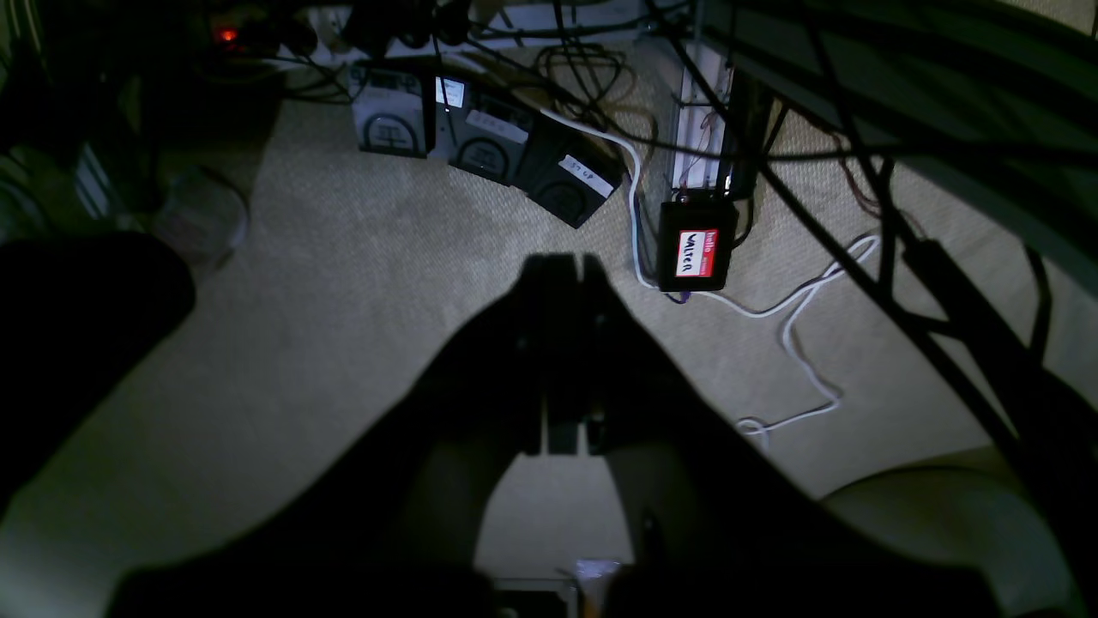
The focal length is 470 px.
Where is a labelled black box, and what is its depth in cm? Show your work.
Location: (696, 249)
Edge pixels: (692, 290), (700, 192)
Size in the image = sqrt((700 - 692)^2 + (290 - 192)^2) = 98 px
Actual size: about 12.3 cm
Depth = focal length * actual size / size in the image = 470 * 12.3 / 98 = 59.0 cm
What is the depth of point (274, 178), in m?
0.585
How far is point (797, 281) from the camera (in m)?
0.698
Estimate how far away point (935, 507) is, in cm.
89.0
